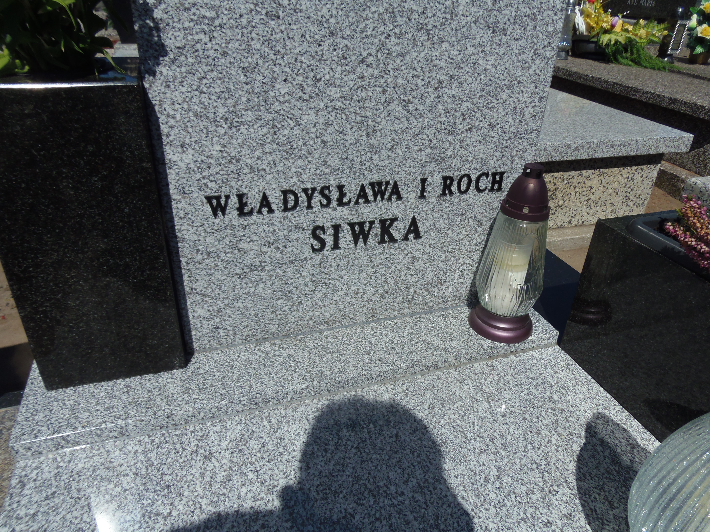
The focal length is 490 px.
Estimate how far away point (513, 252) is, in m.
0.81
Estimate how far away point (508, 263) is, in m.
0.81
